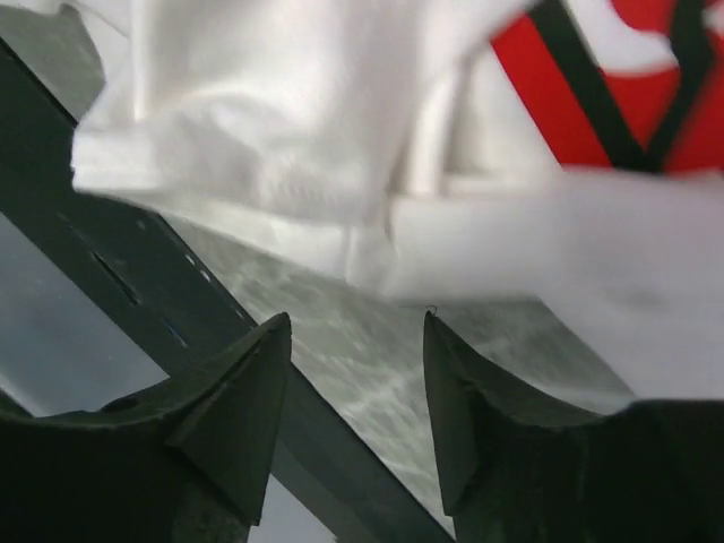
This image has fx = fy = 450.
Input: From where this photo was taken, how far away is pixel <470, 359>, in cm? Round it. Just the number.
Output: 10
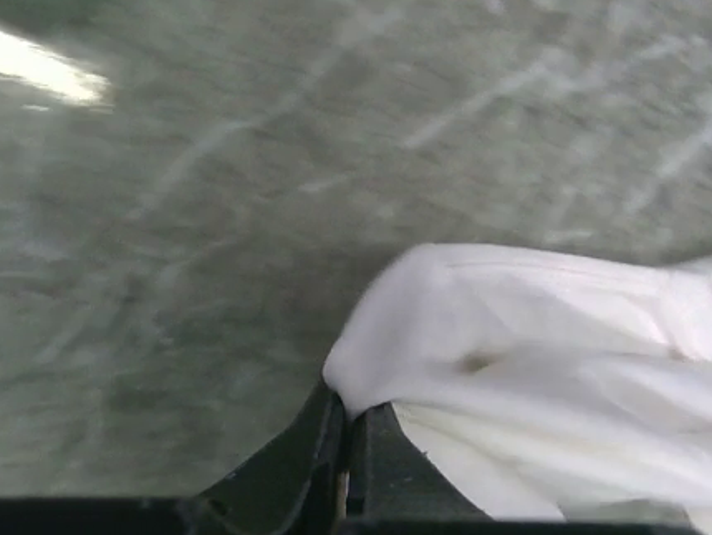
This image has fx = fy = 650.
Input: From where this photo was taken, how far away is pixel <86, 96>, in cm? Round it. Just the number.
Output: 20
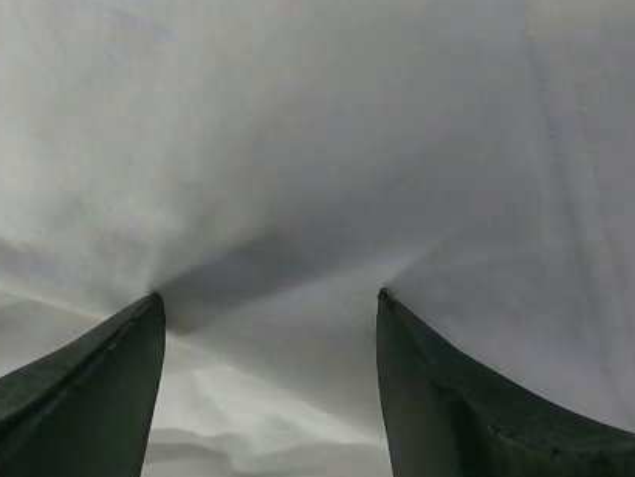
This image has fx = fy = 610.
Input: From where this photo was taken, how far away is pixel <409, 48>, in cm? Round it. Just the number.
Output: 12
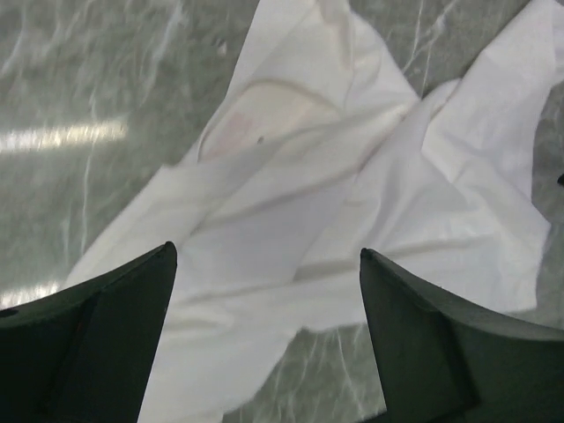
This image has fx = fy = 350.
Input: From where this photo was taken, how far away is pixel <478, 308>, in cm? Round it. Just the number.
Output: 8
